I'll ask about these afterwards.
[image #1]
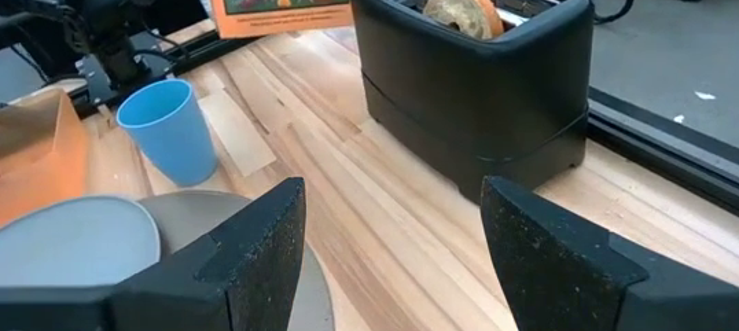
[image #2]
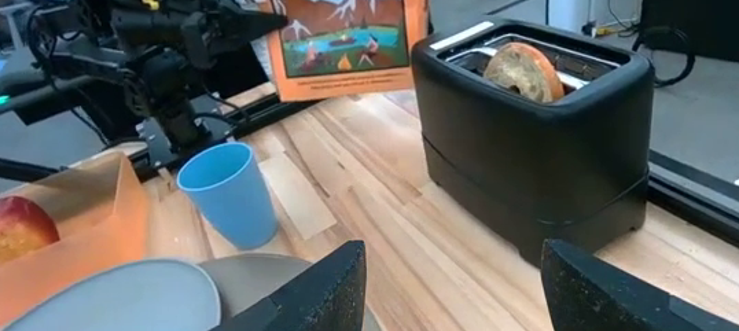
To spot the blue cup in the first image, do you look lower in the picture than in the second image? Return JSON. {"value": "no"}
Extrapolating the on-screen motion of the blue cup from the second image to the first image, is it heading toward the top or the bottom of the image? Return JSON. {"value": "the top"}
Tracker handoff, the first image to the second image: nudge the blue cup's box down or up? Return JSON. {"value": "down"}
